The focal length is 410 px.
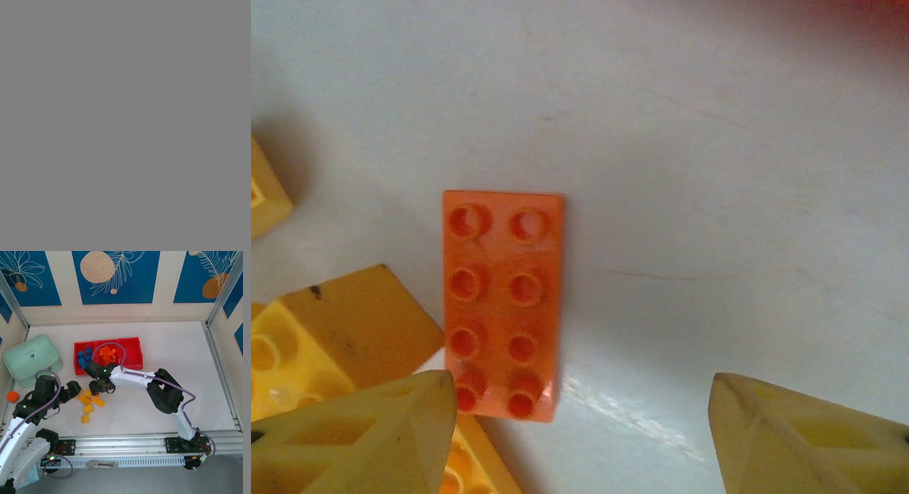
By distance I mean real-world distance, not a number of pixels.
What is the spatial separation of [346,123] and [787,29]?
0.12 m

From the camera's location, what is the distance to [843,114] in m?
0.10

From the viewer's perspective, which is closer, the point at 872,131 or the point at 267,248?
the point at 872,131

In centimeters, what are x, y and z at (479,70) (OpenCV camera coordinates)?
(-2.7, -4.8, 10.9)

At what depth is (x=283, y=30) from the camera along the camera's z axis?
0.374ft

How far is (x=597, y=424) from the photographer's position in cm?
12.1

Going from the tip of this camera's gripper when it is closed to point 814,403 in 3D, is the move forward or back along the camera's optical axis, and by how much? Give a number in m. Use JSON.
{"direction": "back", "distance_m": 0.019}

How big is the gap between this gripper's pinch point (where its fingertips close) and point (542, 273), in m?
0.03

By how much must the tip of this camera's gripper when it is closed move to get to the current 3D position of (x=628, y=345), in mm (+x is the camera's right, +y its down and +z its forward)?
(13, -5, 22)

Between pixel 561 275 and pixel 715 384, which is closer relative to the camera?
pixel 715 384

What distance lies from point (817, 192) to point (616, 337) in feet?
0.22

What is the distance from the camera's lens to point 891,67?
9.7 cm

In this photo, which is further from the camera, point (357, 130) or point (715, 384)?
point (357, 130)

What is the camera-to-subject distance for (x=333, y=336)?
0.294ft

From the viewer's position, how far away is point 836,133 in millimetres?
101

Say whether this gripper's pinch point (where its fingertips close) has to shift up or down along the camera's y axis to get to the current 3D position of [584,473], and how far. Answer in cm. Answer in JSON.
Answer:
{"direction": "down", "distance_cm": 3.6}

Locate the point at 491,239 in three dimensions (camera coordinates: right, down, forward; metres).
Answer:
(-0.022, -0.002, 0.106)

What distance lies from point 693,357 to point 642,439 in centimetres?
3.0

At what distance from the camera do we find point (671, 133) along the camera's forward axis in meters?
0.11

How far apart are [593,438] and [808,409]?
68 mm

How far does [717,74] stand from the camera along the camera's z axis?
0.10 meters

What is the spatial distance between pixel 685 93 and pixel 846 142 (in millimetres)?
42

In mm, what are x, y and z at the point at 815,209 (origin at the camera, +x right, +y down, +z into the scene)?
(62, -10, 104)

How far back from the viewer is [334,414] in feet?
0.23

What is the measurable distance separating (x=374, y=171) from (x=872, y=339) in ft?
0.48
